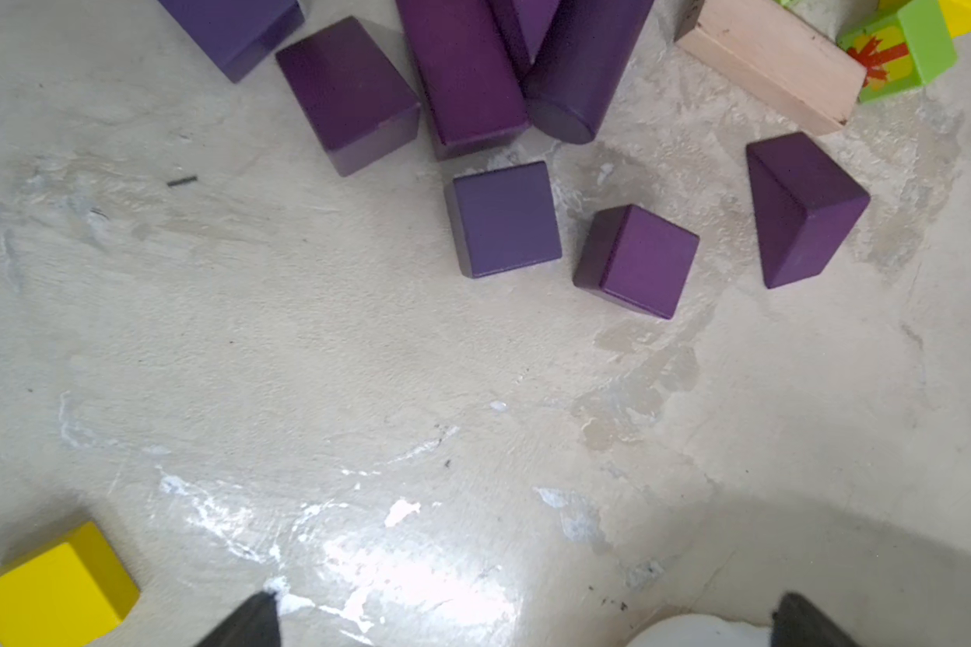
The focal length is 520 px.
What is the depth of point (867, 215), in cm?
23.3
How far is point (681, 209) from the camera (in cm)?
21.1
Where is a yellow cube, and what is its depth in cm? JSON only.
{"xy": [54, 599], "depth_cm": 15.7}
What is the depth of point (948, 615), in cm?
27.3
